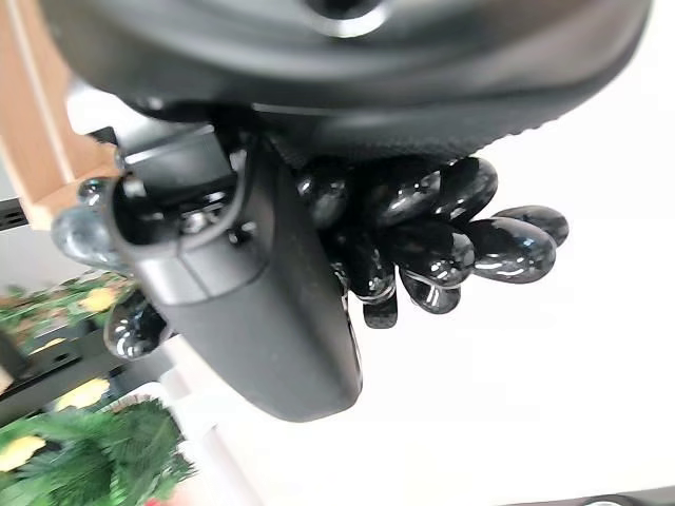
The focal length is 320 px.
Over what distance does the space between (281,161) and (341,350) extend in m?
0.050

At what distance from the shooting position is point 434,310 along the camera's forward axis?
0.395 ft

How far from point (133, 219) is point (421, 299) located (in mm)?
96

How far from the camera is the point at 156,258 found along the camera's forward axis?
2.05 inches

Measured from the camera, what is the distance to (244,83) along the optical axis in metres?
0.046

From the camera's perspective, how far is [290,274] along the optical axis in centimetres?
6.3

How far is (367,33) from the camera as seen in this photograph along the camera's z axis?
40 mm

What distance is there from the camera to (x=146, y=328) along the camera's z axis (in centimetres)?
10.8

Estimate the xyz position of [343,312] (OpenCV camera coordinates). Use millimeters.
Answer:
(2, 14, 87)

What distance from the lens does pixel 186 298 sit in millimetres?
55

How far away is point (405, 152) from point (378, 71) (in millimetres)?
35

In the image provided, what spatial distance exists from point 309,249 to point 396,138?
29 millimetres

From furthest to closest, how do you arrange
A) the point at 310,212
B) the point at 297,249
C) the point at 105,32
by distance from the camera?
the point at 310,212 > the point at 297,249 > the point at 105,32

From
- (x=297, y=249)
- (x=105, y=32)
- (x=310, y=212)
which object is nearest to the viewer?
(x=105, y=32)

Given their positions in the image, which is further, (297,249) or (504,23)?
(297,249)

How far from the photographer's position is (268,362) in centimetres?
7.0

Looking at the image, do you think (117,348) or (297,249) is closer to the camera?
(297,249)

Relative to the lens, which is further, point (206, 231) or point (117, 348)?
point (117, 348)

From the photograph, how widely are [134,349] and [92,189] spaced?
0.058 metres

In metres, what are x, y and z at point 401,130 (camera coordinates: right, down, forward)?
(0.013, -0.025, 0.061)

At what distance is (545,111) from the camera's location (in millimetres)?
55

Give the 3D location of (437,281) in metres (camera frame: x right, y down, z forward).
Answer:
(0.030, 0.006, 0.093)

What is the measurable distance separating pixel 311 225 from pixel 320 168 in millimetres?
17
